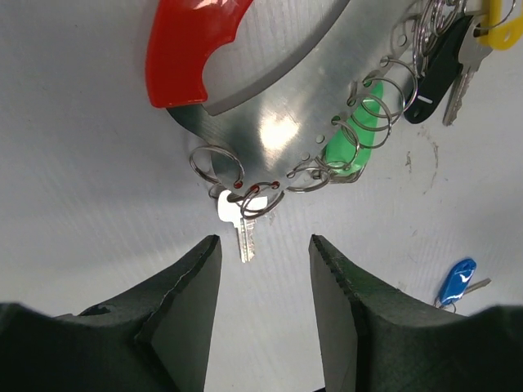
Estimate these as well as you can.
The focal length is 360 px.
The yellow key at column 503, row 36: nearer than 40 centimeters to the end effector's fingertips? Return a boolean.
True
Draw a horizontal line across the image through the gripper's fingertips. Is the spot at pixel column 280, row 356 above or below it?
Below
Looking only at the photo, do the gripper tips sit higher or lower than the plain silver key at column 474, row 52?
Lower
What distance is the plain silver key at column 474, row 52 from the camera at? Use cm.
15.9 centimeters
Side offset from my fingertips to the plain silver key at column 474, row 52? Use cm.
Right by 9.4 centimeters
